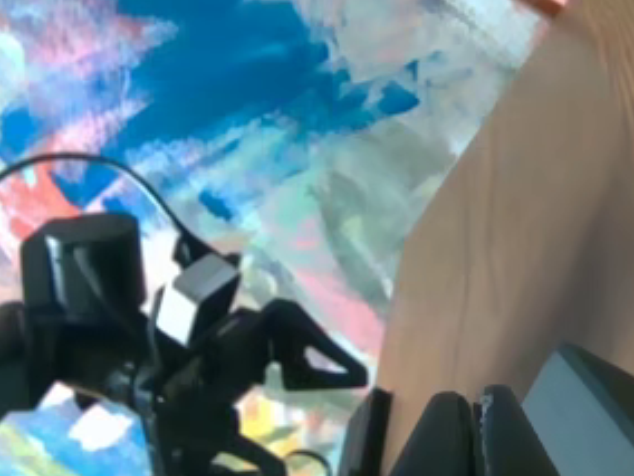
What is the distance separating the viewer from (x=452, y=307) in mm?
715

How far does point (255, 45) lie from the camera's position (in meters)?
1.009

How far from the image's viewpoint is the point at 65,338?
53.1cm

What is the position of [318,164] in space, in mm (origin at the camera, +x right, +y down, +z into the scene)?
(5, -110, 1095)

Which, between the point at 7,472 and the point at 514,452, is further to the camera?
the point at 7,472

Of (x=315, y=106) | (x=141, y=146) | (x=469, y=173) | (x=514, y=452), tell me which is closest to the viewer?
(x=514, y=452)

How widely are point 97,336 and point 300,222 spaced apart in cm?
65.9

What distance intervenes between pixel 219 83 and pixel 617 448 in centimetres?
92.3

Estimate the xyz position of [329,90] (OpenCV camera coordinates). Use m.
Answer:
(0.019, -0.207, 1.022)

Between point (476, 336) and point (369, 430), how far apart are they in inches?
6.39

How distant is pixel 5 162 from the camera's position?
122.2cm

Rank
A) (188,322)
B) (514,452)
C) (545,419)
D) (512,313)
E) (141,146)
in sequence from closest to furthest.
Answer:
(514,452) → (545,419) → (188,322) → (512,313) → (141,146)

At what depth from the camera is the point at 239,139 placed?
1.103 meters

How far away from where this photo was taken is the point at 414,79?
3.220ft

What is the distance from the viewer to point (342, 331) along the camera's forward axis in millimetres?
1272

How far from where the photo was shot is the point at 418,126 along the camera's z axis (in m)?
1.021

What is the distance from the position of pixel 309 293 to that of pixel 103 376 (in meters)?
0.727

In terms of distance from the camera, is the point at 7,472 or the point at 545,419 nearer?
the point at 545,419

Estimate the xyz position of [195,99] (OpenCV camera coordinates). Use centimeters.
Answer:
(-16.8, -20.0, 108.1)

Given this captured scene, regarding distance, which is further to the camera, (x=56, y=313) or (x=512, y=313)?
(x=512, y=313)

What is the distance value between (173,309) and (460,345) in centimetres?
28.2

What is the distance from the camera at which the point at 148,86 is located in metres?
1.086

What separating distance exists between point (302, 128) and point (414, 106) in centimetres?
16.8
